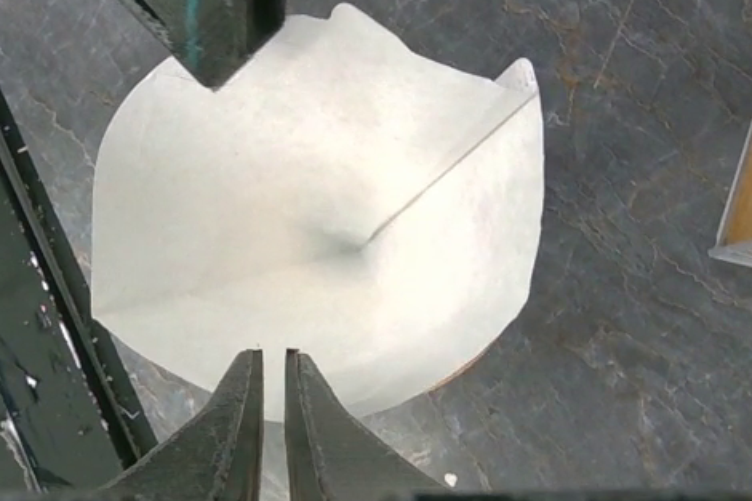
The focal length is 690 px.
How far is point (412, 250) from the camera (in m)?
0.168
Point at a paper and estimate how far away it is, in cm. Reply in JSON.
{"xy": [320, 197], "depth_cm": 17.6}
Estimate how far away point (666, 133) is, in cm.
33.8
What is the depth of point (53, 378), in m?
0.438
